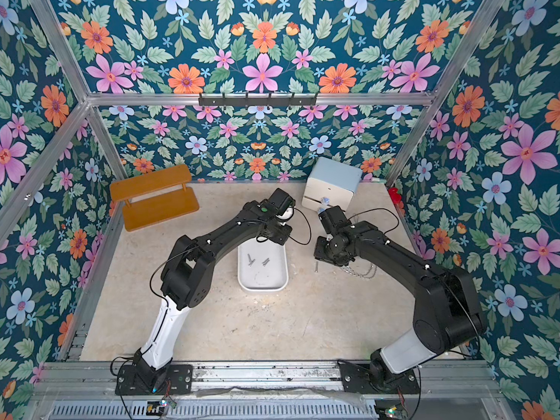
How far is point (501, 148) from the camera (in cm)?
73.2
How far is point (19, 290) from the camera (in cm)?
70.9
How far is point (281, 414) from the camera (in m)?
0.704
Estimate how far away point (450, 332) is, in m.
0.451
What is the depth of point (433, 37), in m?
0.819
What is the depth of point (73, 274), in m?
0.918
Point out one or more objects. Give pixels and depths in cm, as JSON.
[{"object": "aluminium front rail", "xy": [249, 391], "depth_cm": 73.2}]
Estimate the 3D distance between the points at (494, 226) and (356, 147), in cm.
52.4
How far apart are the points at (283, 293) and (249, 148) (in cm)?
58.1
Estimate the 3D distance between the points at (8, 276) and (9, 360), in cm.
20.3
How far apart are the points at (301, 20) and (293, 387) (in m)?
1.008
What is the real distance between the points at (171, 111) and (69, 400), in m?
0.918
